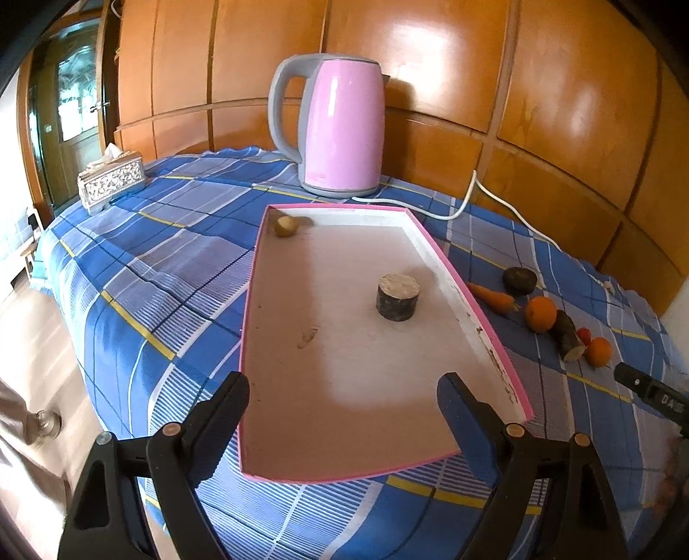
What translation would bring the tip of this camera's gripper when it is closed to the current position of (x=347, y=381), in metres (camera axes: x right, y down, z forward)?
(0.004, 0.022, 0.048)

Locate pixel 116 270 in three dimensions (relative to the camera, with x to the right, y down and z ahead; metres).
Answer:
(-0.283, -0.037, 0.239)

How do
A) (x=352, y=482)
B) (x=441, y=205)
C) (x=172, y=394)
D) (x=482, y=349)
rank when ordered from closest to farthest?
(x=352, y=482), (x=172, y=394), (x=482, y=349), (x=441, y=205)

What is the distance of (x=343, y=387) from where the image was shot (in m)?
0.174

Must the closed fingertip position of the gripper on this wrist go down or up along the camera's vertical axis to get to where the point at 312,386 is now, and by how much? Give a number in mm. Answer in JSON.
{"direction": "down", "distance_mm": 24}

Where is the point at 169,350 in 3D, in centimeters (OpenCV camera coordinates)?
(-14.0, 4.1, 17.9)

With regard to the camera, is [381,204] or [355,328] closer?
[355,328]

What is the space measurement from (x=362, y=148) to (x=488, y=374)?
1.158 ft

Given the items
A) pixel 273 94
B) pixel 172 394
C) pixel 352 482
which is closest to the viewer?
pixel 352 482

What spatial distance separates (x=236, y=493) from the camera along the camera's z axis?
0.127m

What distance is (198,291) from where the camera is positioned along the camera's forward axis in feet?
0.744

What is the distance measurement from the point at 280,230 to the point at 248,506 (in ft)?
0.894

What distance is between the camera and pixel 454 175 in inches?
18.62

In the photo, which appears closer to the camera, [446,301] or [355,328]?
[355,328]

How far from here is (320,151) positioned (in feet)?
1.177

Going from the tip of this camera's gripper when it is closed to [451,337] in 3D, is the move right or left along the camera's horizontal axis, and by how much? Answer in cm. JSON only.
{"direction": "right", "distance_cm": 9.5}

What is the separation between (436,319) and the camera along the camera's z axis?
22.9 centimetres

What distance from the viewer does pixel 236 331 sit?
197 mm

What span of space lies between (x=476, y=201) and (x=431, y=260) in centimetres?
32.7

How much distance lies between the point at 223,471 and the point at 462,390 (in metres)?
0.153

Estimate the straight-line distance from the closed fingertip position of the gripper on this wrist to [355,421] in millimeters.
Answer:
52

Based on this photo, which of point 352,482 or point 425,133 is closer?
point 352,482

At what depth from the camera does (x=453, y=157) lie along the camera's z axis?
45.2 cm

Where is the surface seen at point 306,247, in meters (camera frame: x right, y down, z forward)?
(-0.040, -0.059, 0.291)

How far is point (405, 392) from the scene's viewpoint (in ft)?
0.576

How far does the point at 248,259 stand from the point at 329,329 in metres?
0.131

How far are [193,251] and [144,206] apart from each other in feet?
0.835
